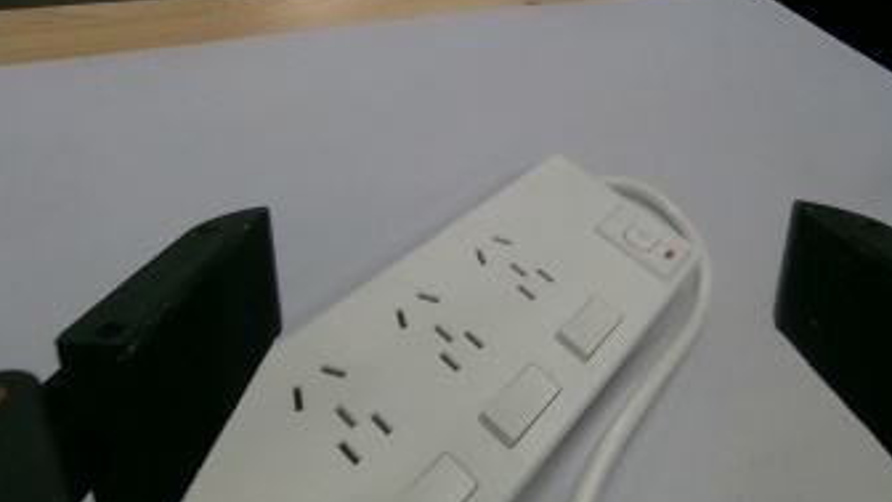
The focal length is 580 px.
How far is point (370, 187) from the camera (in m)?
0.28
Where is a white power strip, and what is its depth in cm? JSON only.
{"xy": [415, 402], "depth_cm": 18.3}
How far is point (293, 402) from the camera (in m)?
0.18
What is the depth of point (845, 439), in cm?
23.2
